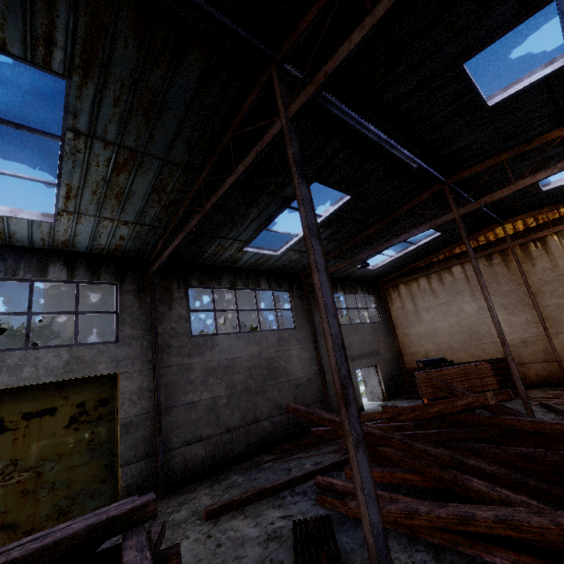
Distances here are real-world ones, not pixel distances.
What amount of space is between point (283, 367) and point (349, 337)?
551cm

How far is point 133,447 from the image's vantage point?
8609 millimetres

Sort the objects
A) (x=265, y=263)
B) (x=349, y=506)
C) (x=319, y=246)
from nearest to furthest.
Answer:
(x=319, y=246), (x=349, y=506), (x=265, y=263)

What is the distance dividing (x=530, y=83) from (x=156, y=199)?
31.2 feet

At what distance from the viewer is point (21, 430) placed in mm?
7402

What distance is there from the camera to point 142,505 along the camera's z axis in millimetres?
3639

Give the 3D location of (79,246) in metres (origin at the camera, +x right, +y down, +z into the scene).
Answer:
(-6.51, -1.15, 9.07)

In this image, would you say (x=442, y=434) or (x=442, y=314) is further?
(x=442, y=314)

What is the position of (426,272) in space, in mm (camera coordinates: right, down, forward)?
(9420, -605, 18438)

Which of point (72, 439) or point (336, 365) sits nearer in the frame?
point (336, 365)

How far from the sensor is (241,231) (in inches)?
411

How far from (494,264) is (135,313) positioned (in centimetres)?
1815

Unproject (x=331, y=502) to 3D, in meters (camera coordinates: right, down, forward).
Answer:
(1.13, 5.00, 6.38)

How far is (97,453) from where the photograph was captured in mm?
8211

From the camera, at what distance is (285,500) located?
23.6ft

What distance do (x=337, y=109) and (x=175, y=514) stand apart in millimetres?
10801

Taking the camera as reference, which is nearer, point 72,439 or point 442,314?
point 72,439

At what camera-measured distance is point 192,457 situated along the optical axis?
954cm

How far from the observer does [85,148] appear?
6.04 metres

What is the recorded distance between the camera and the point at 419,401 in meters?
15.8

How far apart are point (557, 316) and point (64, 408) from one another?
20.6 meters

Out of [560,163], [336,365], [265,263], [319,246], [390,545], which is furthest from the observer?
[265,263]

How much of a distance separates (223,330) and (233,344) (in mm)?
28284
